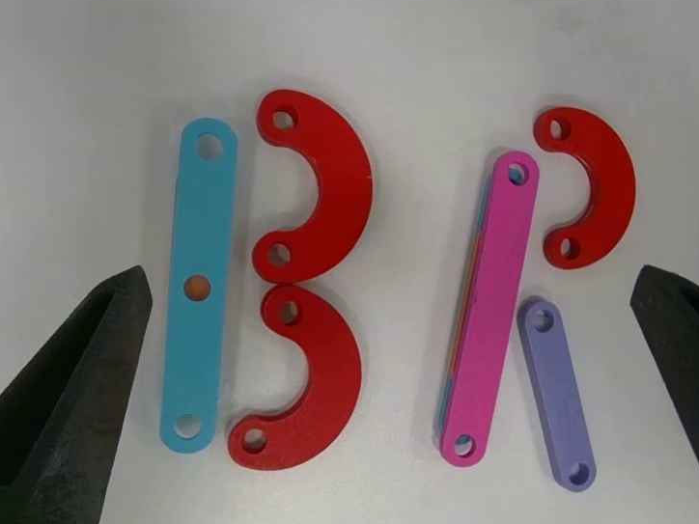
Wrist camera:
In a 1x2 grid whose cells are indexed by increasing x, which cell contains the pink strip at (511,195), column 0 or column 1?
column 1

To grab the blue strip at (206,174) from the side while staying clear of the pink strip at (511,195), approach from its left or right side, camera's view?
left

